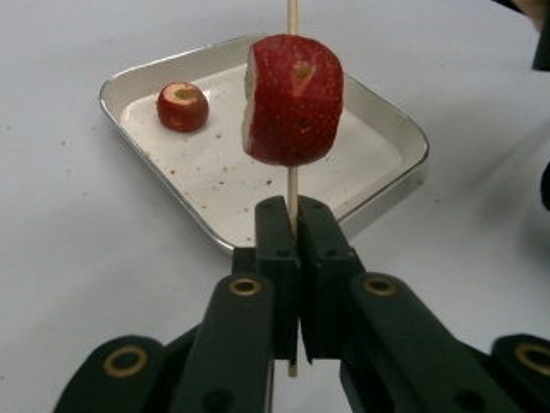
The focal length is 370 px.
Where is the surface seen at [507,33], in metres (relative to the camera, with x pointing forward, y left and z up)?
(0.396, -0.237, 0.177)

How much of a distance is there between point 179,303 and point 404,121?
172mm

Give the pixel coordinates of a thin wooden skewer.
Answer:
[293, 183]

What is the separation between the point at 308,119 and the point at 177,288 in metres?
0.111

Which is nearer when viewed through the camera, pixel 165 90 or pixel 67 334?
pixel 67 334

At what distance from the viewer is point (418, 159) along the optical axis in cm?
21.9

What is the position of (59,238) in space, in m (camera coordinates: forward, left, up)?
(0.160, 0.096, -0.014)

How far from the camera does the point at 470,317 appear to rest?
175 millimetres

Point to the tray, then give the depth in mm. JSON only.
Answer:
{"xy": [401, 136], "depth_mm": 237}

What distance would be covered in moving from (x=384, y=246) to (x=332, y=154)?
65 millimetres

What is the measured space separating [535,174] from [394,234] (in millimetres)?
125

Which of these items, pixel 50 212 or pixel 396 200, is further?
pixel 396 200

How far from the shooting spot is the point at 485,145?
26.4 cm

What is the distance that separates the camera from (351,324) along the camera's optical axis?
0.221 ft

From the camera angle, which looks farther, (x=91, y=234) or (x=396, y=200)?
(x=396, y=200)

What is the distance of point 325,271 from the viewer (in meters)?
0.074

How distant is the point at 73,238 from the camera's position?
16.1 centimetres

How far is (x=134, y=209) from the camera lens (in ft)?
0.581

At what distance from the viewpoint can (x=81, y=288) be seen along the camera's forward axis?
0.148 metres
